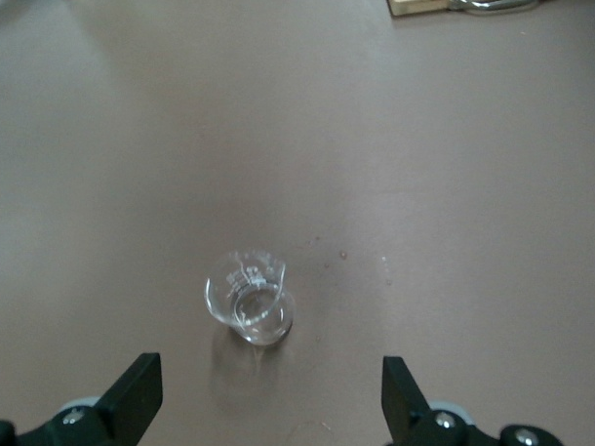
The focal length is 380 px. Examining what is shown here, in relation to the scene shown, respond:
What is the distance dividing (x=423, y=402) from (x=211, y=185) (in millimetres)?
268

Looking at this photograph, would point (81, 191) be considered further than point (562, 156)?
Yes

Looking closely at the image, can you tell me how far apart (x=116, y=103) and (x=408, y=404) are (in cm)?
42.6

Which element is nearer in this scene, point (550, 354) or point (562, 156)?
point (550, 354)

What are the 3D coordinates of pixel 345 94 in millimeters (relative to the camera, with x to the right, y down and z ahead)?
(48, -128, 376)

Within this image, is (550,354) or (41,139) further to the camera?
(41,139)

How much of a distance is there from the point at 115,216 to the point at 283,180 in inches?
6.04

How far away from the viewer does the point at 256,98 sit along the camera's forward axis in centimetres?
39.1

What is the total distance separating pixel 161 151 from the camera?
1.213ft

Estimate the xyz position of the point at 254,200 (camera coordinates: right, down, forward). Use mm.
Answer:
(-37, -19, 325)

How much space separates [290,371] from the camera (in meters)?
0.251

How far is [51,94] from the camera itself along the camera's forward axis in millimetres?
443

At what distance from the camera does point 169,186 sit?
13.61 inches

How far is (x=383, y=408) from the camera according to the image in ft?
0.478

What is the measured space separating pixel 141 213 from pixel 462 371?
0.281 metres

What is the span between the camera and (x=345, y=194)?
31.6 cm

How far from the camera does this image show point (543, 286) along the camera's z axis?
0.840 feet
